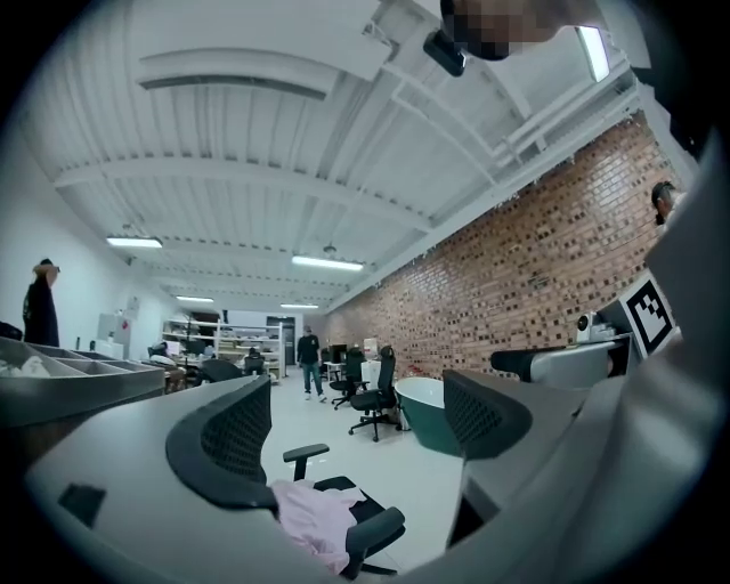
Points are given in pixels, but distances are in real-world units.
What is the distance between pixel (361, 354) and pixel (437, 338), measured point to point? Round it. The distance of pixel (361, 354) from pixel (437, 338) is about 1.9 m.
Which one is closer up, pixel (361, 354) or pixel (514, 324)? Of pixel (361, 354) and pixel (514, 324), the camera is closer to pixel (514, 324).
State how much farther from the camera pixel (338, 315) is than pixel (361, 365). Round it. Along the optical axis, pixel (338, 315) lies beyond pixel (361, 365) by 2.3 m.
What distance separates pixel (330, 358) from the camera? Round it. From the viewpoint of this photo, pixel (330, 358) is 4.8 m away.
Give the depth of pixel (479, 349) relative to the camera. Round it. In this image, the depth of pixel (479, 349) is roughly 1.7 m.
